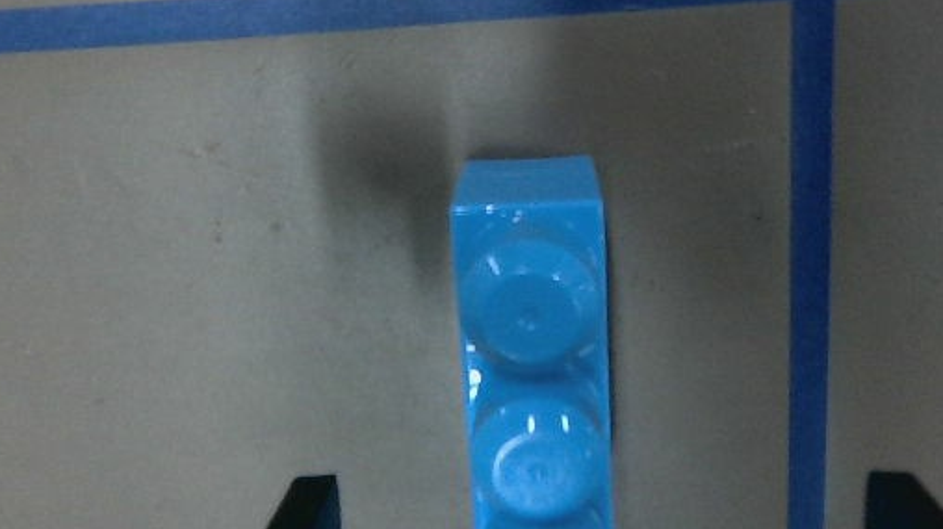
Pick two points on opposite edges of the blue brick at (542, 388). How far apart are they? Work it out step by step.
Physical size ≈ 3.0 cm
Endpoints: (464, 392), (607, 386)
Size in pixels = √((607 - 464)² + (392 - 386)²) = 143 px
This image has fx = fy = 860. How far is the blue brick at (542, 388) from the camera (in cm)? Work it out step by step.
Distance from the camera = focal length · physical size / size in pixels = 860 · 3.0 / 143 = 18.0 cm
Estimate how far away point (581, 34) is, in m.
0.185
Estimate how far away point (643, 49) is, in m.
0.186
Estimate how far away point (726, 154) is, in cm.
19.3
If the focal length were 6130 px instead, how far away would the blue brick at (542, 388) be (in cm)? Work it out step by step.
Distance from the camera = focal length · physical size / size in pixels = 6130 · 3.0 / 143 = 128.6 cm
